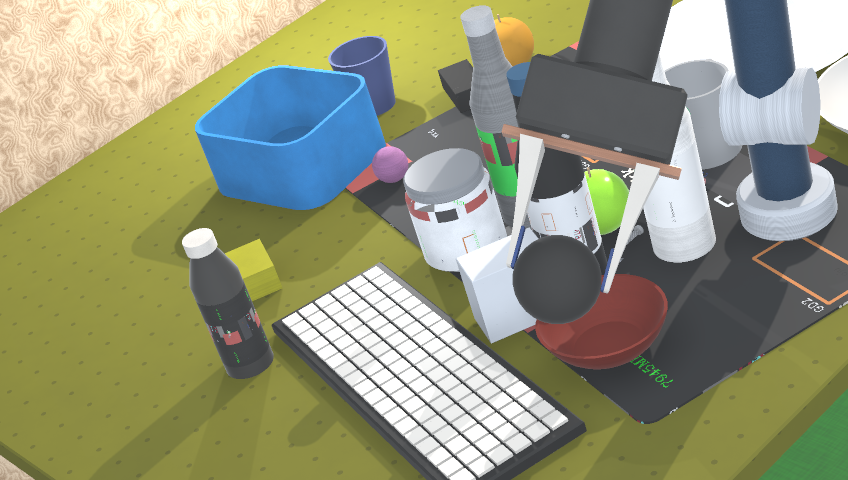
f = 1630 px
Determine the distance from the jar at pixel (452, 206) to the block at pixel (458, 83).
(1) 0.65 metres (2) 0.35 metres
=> 2
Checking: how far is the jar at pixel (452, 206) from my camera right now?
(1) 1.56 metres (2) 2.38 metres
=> 1
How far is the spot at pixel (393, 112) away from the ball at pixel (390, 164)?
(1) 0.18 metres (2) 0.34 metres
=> 1
